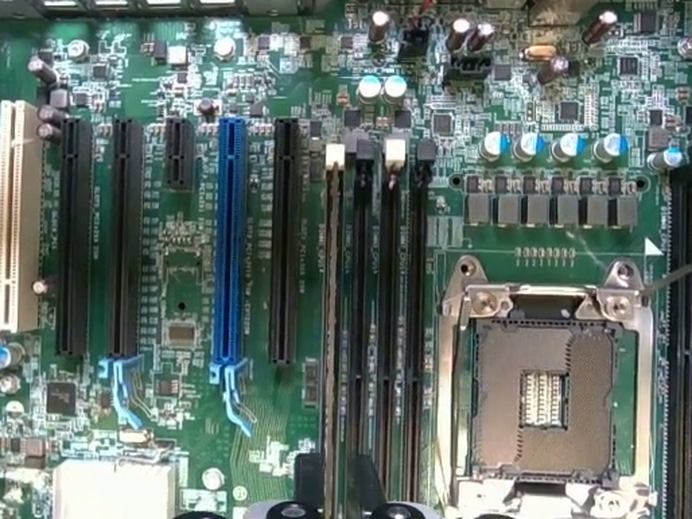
[request] how wide is the empty processor socket, more than 20 mm?
A: No
B: Yes
[reply] B: Yes
[request] In this picture, how far from the camera is the ram?
A: 100 mm
B: 197 mm
C: 388 mm
[reply] B: 197 mm
[request] How far off is the empty processor socket from whoever took this picture?
A: 194 mm
B: 50 mm
C: 78 mm
D: 123 mm
[reply] A: 194 mm
